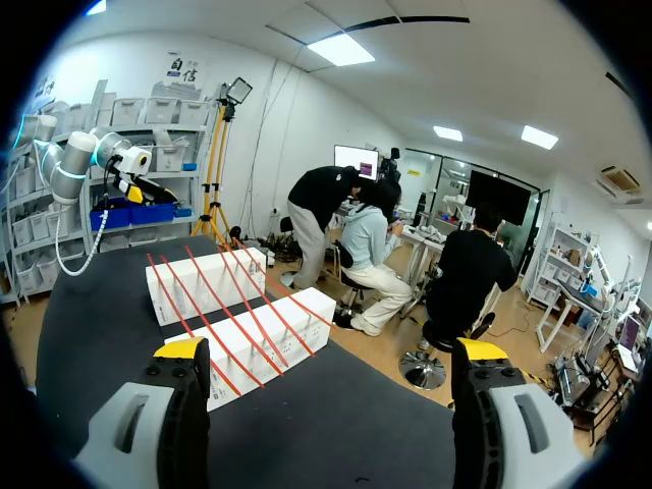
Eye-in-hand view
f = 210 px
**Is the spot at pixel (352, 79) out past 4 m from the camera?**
No

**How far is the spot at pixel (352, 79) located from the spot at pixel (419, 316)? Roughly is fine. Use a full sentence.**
The real-world distance between the spot at pixel (352, 79) and the spot at pixel (419, 316) is approximately 3.3 m.

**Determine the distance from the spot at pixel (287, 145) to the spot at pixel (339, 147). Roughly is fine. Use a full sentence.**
A string stretched from the spot at pixel (287, 145) to the spot at pixel (339, 147) would measure 0.8 m.

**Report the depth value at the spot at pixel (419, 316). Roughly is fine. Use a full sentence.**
The camera is separated from the spot at pixel (419, 316) by 1.9 m.

